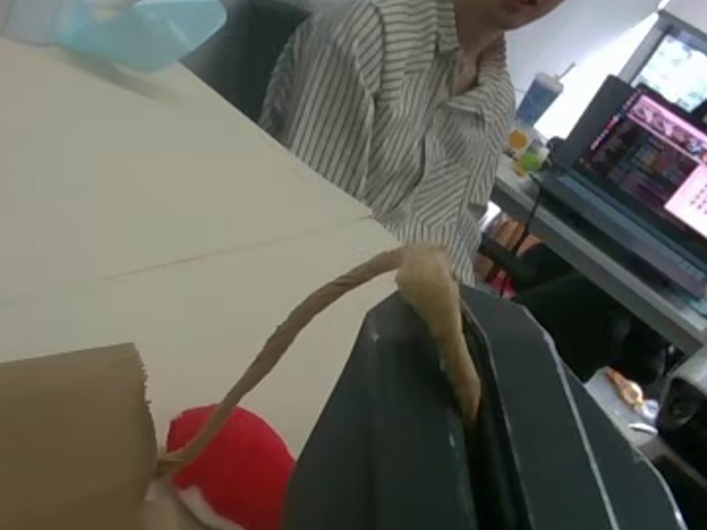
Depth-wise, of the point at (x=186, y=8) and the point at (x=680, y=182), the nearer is the point at (x=186, y=8).
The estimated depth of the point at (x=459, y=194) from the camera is 111 centimeters.
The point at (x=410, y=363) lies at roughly 7 centimeters from the camera.
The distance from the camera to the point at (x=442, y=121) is 105 centimeters.
